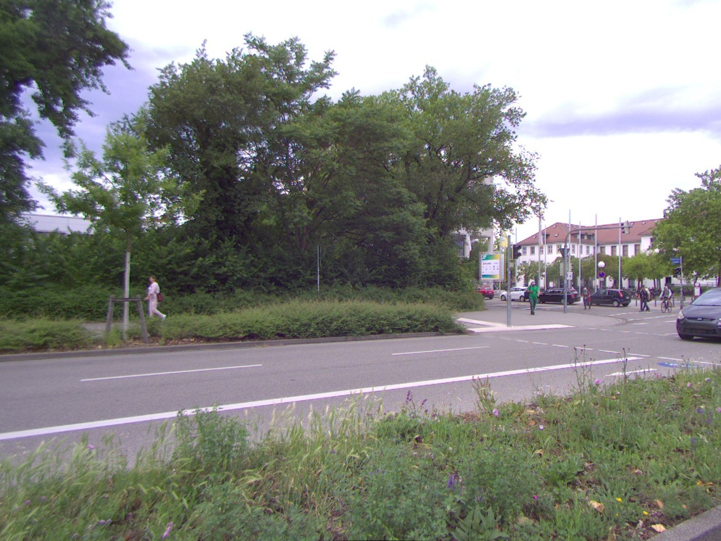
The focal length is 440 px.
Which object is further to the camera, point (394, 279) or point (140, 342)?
point (394, 279)

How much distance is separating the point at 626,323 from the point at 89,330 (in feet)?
62.8

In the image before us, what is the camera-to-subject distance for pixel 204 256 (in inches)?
719

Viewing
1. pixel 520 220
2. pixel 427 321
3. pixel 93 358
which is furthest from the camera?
pixel 520 220

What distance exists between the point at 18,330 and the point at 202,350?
3846 mm

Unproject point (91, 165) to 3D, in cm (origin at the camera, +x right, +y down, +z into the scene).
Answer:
(-629, -237, 1076)

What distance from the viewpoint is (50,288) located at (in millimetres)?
15435

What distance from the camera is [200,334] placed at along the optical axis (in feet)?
38.3

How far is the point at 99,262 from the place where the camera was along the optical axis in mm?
17087

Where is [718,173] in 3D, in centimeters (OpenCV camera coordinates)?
(3159, -823, 3770)

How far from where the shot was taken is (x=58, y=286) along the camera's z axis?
1603 cm

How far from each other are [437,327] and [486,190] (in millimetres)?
22287

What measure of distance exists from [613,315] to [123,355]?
73.6ft

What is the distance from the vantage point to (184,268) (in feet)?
60.5

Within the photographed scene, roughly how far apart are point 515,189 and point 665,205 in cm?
1941

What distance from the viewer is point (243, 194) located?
19.0 metres

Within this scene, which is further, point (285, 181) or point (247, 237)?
point (247, 237)

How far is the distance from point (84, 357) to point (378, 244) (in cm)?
1966

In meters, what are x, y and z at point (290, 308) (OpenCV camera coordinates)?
(-2.02, 1.05, 13.04)

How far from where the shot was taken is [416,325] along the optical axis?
1442 centimetres

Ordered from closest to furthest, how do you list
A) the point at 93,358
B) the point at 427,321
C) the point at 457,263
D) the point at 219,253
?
the point at 93,358 < the point at 427,321 < the point at 219,253 < the point at 457,263

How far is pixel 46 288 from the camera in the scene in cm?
1539

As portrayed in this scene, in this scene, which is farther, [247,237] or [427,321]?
[247,237]
